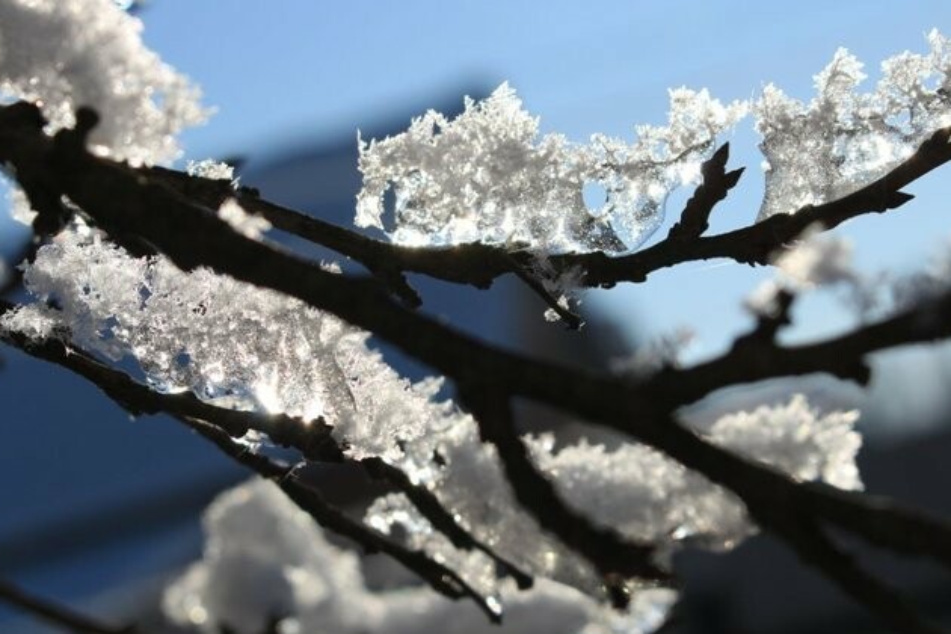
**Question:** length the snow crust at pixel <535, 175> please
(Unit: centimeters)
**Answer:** Roughly 5.2 cm

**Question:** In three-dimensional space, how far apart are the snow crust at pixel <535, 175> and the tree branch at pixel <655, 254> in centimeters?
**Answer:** Roughly 1.9 cm

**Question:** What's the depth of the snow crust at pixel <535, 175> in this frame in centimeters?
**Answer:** Roughly 24.0 cm

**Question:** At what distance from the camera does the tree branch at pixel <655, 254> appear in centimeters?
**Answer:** Roughly 23.9 cm

